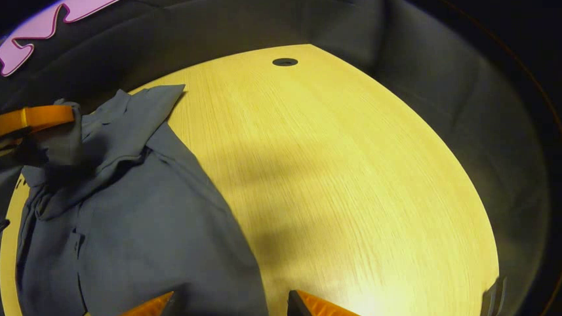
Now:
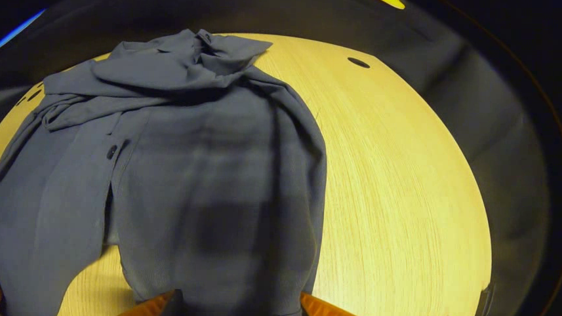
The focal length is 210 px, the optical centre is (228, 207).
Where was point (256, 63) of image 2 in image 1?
[172, 114]
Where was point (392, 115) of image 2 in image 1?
[313, 118]
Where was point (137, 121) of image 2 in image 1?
[88, 213]
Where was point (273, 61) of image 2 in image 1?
[188, 105]
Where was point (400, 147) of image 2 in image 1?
[317, 161]
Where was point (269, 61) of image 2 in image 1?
[184, 106]
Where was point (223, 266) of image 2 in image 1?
hidden
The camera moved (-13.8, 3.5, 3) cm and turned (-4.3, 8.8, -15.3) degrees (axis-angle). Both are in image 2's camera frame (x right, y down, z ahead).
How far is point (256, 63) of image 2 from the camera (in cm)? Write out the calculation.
Same point in image 1: (172, 114)
Lens distortion: too large to triangulate
Estimated depth ≈ 27.0 cm
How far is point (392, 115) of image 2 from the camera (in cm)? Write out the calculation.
Same point in image 1: (313, 118)
Lens distortion: too large to triangulate
Estimated depth ≈ 21.3 cm
